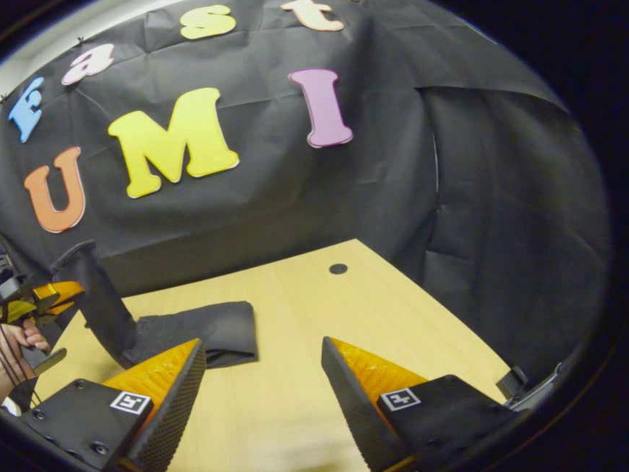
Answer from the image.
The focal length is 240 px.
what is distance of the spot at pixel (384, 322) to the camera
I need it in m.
approx. 0.453 m

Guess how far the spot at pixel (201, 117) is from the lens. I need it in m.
approx. 0.530 m

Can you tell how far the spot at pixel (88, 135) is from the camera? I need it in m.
approx. 0.410 m

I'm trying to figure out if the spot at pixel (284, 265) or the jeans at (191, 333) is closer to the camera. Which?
the jeans at (191, 333)

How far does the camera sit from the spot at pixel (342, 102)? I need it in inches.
approx. 24.9 in

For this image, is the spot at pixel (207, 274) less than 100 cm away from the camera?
yep

